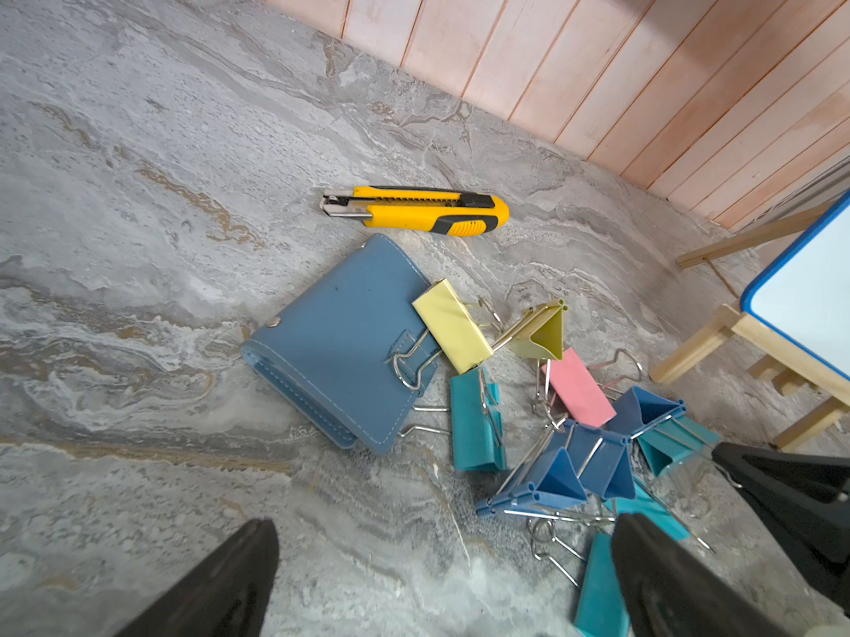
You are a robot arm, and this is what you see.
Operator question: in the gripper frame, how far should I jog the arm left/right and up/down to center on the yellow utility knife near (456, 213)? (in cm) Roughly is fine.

1 cm to the right and 4 cm up

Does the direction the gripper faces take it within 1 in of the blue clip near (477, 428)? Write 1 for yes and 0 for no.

0

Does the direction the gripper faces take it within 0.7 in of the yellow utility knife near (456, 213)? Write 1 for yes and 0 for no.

0

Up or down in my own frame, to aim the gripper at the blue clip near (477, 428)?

down

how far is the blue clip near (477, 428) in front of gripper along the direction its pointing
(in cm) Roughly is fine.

roughly 9 cm

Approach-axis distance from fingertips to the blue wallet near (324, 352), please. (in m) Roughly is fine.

roughly 0.08 m

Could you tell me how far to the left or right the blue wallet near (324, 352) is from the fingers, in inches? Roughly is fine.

2 in to the left

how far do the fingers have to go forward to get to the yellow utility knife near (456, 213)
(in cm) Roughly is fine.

roughly 21 cm

